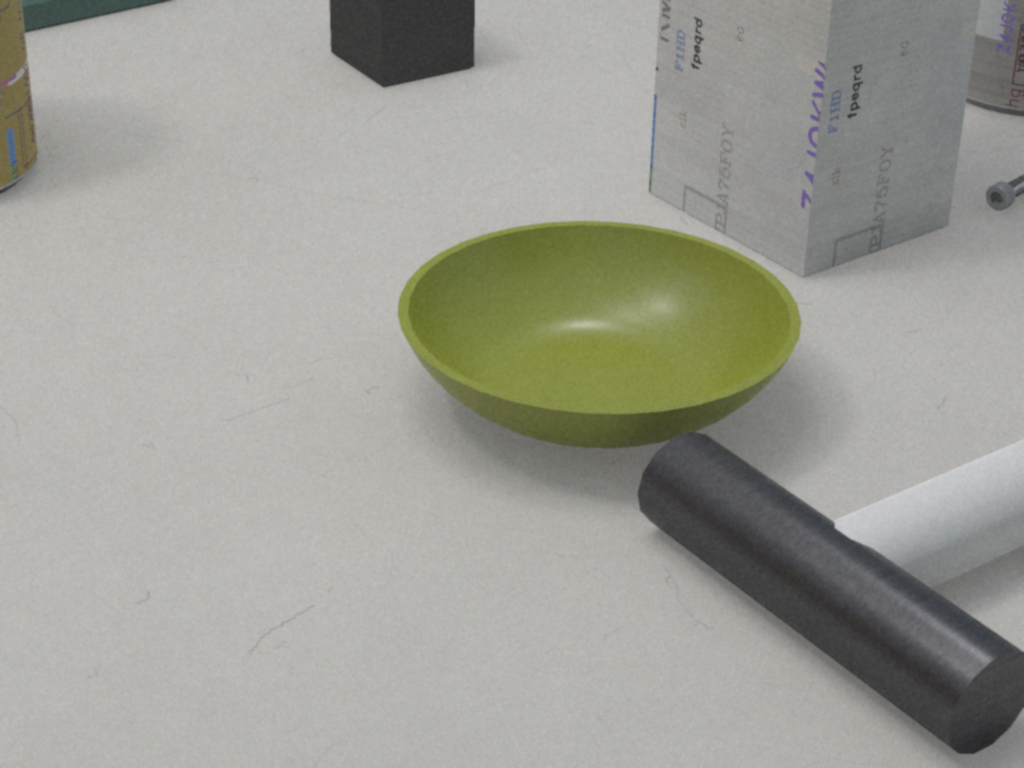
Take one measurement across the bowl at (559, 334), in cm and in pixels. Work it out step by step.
Real size ~ 11.0 cm
Edge pixels: (404, 334), (799, 334)
Apparent size = 799 - 404 = 395 px
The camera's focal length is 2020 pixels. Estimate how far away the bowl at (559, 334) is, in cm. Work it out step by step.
Distance = focal length * real size / apparent size = 2020 * 11.0 / 395 = 56.3 cm
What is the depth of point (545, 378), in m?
0.588
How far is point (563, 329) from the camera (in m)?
0.612
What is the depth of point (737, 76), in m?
0.651
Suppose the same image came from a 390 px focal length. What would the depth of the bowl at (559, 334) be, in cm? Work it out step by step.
Distance = focal length * real size / apparent size = 390 * 11.0 / 395 = 10.9 cm
